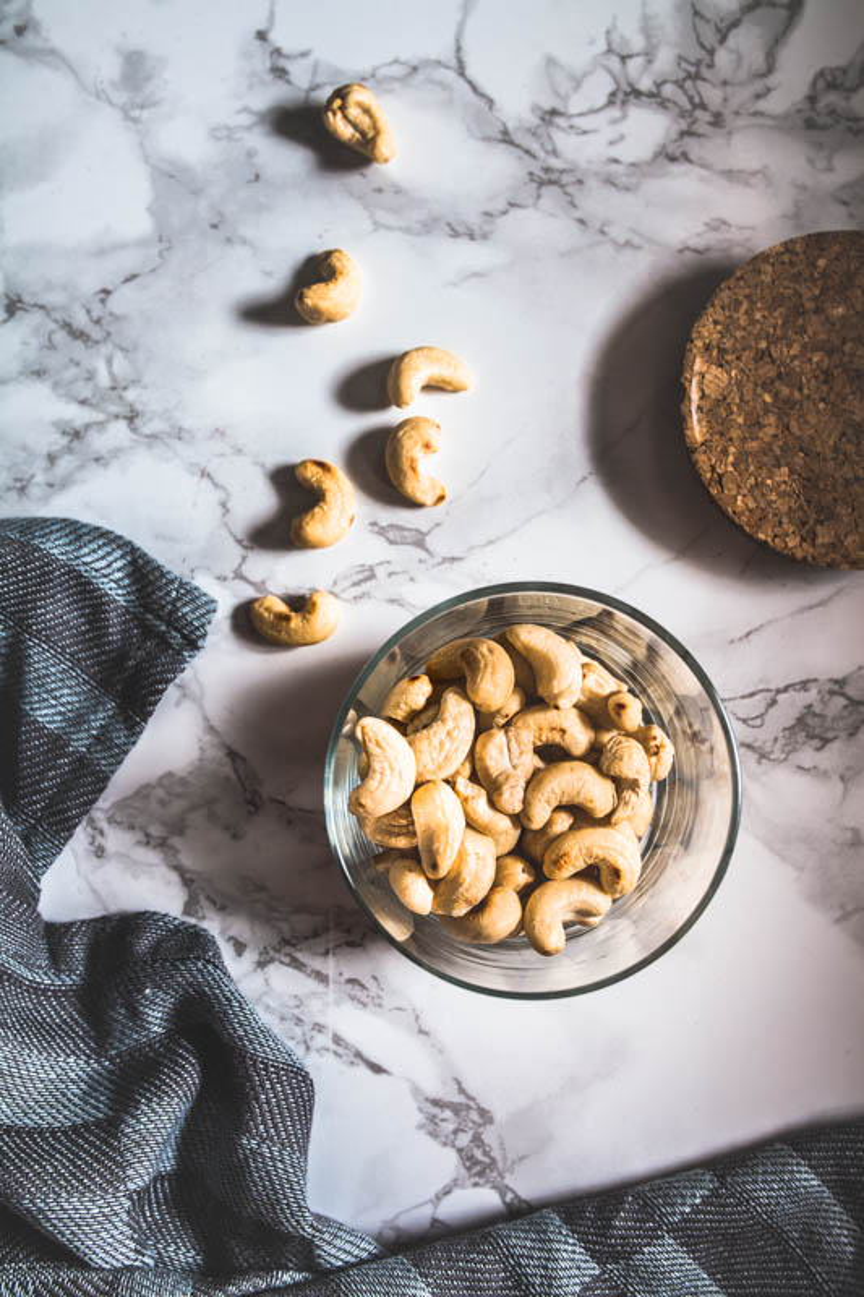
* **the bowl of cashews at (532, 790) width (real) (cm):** 11
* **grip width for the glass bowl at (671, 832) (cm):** 12
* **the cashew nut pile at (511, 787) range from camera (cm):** 38
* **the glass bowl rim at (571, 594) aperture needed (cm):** 12
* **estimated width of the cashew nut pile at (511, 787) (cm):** 9
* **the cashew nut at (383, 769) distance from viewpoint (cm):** 37
